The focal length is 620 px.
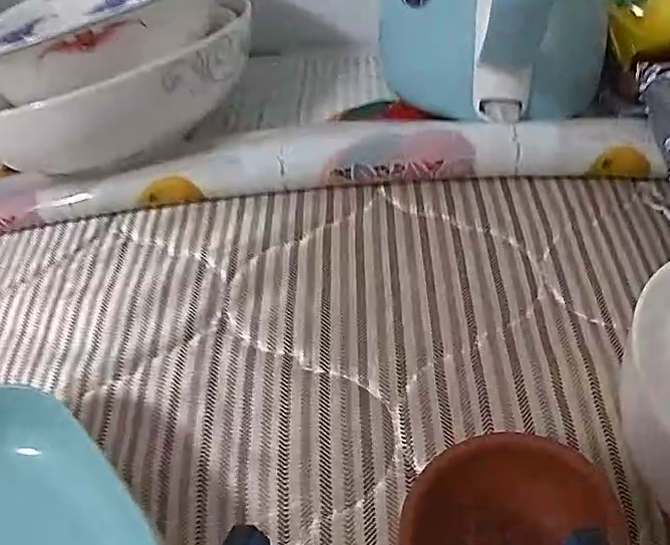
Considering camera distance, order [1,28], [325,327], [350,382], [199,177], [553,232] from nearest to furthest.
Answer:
[350,382], [325,327], [553,232], [199,177], [1,28]

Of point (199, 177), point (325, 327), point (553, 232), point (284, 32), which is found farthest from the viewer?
point (284, 32)

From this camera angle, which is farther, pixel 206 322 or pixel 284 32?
pixel 284 32

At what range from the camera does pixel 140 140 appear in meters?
0.33

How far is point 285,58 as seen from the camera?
1.525 feet

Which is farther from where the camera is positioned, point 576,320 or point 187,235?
point 187,235

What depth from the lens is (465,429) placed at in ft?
0.75

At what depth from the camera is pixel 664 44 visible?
356 mm

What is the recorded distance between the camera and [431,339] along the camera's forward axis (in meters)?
0.26

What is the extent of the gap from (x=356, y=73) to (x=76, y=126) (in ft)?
0.69

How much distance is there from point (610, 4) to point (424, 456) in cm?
32.7

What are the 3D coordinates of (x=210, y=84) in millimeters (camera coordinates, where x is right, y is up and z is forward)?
(-72, 107, 335)

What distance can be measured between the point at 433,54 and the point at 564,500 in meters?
0.26

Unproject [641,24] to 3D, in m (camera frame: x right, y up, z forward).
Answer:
(0.194, 0.174, 0.352)

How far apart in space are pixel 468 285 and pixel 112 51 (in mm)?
223

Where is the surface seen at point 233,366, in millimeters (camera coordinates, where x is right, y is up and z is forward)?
(-44, -39, 261)

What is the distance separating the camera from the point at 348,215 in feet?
1.06

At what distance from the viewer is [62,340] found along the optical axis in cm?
28.4

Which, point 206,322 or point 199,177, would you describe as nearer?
point 206,322

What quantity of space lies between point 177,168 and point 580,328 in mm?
224

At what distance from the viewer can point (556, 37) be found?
316mm

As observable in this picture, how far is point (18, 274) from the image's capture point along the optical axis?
32.3 cm

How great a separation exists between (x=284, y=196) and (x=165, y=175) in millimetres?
67
